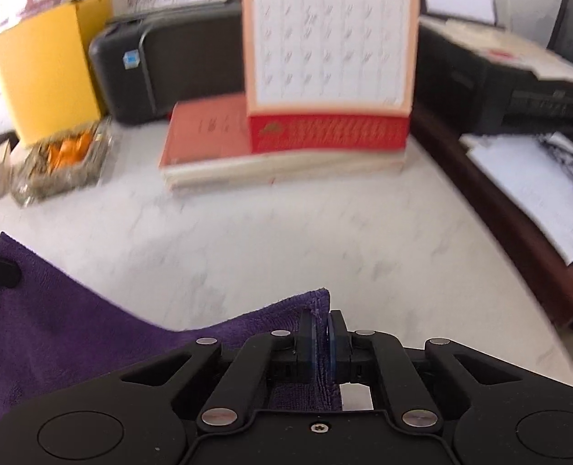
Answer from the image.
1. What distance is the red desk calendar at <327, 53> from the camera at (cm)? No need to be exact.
28 cm.
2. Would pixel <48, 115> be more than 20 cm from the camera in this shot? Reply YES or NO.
YES.
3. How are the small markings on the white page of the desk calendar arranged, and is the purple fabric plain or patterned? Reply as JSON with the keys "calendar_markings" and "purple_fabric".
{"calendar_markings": "grid of rows and columns", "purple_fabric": "plain"}
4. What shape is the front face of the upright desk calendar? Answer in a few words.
Rectangular
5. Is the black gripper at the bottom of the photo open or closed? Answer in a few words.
Closed
